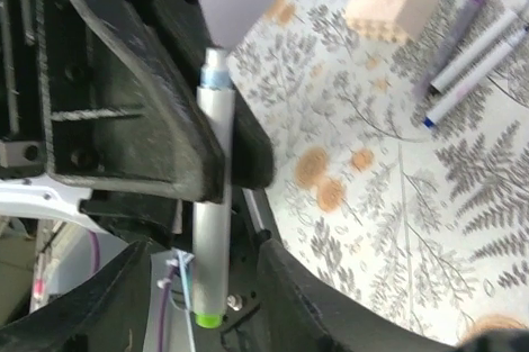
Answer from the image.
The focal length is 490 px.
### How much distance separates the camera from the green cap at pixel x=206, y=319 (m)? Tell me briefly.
0.143 meters from the camera.

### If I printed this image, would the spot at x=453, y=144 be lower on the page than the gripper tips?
No.

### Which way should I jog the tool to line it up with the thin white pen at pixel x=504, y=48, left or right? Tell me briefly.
Going by the photo, right.

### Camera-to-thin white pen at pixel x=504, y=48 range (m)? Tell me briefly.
About 0.319 meters.

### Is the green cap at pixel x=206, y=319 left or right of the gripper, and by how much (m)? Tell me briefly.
Maybe 0.001 meters right.

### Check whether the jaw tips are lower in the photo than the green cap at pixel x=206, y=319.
No.

